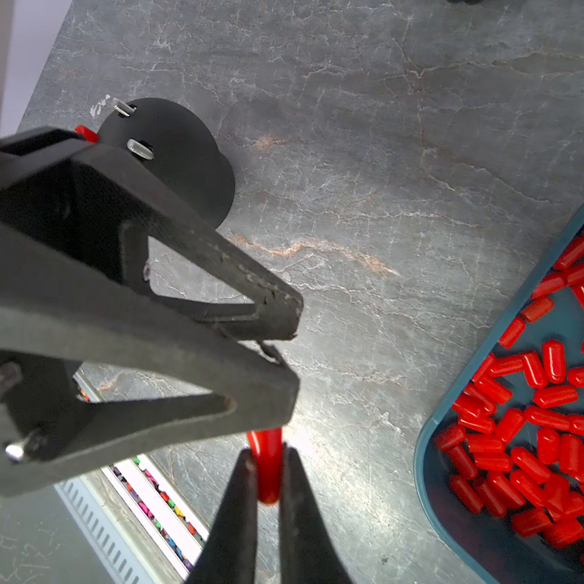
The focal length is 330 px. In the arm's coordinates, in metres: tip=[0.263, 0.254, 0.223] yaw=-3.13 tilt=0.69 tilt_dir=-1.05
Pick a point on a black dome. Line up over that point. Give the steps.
Black dome: at (182, 163)
Going straight down, the gripper lands at: (265, 471)
Error right in the picture ≈ -0.122 m
Error up in the picture ≈ 0.163 m
Picture right, in the arm's axes = (cos(yaw), sin(yaw)) = (cos(-3.13), sin(-3.13)) = (-1.000, -0.012)
Picture up, in the arm's axes = (-sin(yaw), cos(yaw)) = (0.012, -1.000)
Move = error right · picture right + error up · picture up = -0.122 · (-1.000, -0.012) + 0.163 · (0.012, -1.000) = (0.124, -0.162) m
New position = tip + move = (0.263, 0.254) + (0.124, -0.162) = (0.387, 0.092) m
Distance to move = √(0.124² + (-0.162)²) = 0.204 m
Lined up before the move (within 0.02 m)? 0.204 ≥ 0.02, so no
